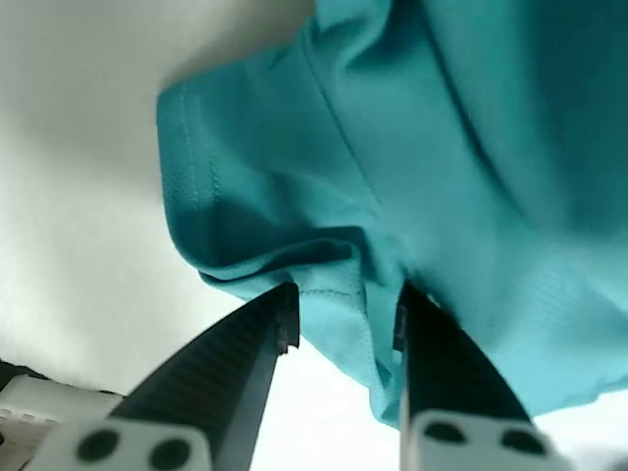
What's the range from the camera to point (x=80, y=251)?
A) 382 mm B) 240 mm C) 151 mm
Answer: C) 151 mm
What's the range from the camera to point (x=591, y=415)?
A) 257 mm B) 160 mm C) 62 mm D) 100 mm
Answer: B) 160 mm
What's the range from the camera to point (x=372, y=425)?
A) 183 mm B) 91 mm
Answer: A) 183 mm
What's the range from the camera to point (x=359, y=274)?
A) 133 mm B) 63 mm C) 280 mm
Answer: A) 133 mm
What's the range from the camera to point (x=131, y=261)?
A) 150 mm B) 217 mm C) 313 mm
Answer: A) 150 mm
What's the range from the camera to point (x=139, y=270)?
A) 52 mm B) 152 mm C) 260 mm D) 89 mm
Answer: B) 152 mm
